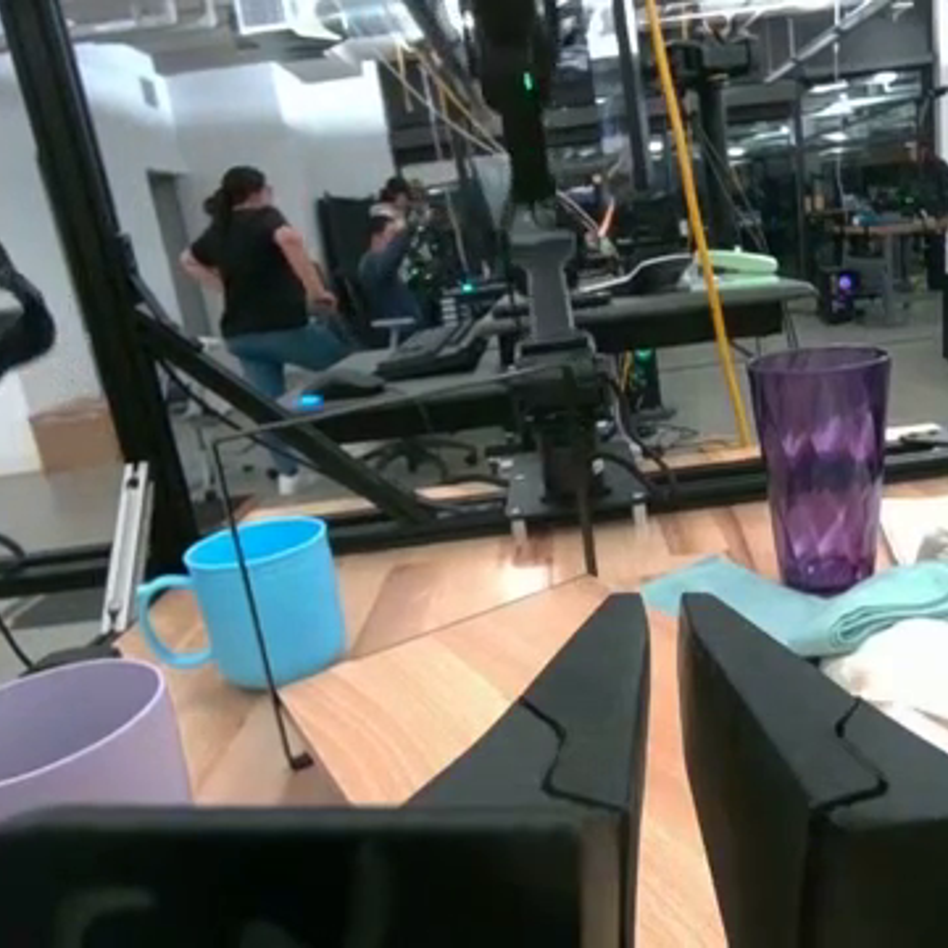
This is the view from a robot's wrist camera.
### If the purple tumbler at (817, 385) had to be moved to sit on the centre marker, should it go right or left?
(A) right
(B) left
(B)

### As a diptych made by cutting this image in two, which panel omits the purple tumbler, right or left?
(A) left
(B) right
(A)

